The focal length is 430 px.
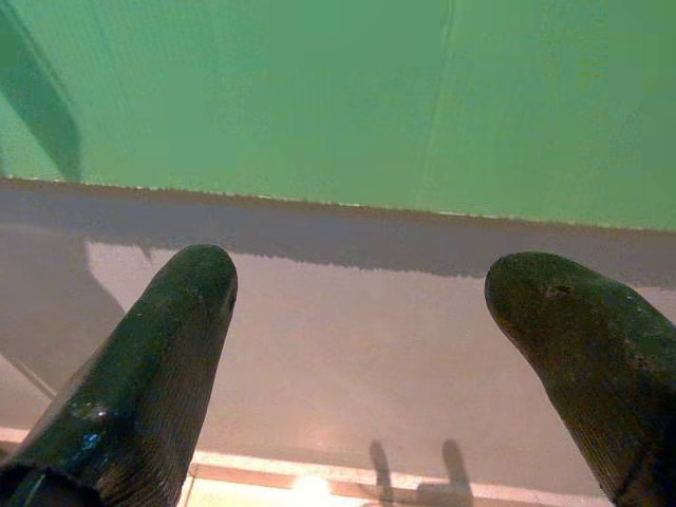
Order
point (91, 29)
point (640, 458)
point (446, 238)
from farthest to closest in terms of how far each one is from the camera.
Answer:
point (446, 238) > point (91, 29) > point (640, 458)

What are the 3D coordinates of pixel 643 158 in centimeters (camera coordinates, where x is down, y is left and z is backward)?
(-3.4, -11.7, -16.2)

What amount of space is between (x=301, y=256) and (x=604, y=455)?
0.192m

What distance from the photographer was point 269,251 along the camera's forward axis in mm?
249

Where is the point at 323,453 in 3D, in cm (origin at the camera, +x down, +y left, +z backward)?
(26.3, 1.9, -54.4)

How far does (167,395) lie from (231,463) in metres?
0.621

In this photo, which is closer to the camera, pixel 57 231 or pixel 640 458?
pixel 640 458

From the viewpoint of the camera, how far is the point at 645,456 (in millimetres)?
62

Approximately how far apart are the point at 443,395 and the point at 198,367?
1.068 feet

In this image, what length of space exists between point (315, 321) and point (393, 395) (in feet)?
0.419

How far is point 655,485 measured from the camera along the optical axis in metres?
0.061

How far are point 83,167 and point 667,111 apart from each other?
0.242m

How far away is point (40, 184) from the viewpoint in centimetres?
23.0

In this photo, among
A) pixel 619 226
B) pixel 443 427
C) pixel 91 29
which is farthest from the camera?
pixel 443 427

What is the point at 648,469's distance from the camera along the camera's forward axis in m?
0.062

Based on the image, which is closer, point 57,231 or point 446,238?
point 446,238

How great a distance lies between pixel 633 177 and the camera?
0.553 feet

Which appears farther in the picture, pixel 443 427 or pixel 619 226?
pixel 443 427

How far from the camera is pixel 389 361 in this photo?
330 mm

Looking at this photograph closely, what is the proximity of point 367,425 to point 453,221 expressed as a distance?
1.015 feet

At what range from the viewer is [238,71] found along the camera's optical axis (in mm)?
158

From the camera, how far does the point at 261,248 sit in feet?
0.812

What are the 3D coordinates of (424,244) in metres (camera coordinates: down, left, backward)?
(-0.002, -0.045, -0.224)
